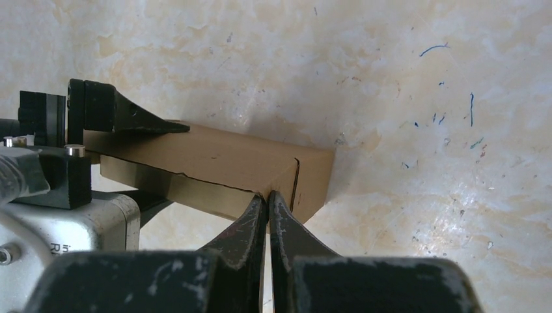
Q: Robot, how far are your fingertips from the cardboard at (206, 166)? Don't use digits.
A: five centimetres
